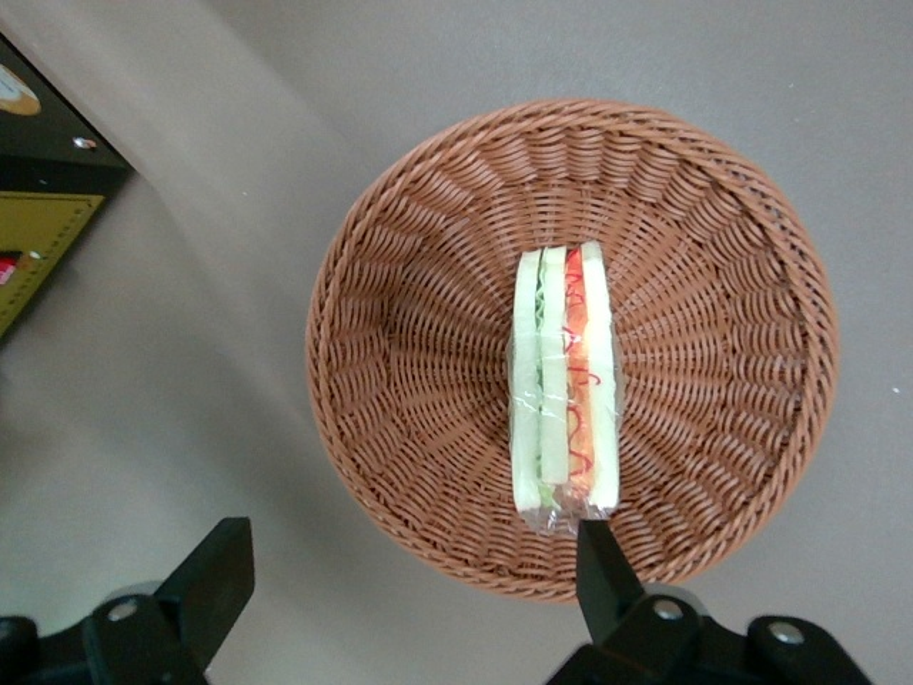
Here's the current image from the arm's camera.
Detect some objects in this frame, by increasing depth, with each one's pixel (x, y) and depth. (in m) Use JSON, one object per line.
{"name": "wrapped sandwich", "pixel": [565, 403], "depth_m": 0.264}
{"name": "black and yellow box", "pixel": [57, 171], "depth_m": 0.315}
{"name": "brown wicker basket", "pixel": [725, 321], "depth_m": 0.335}

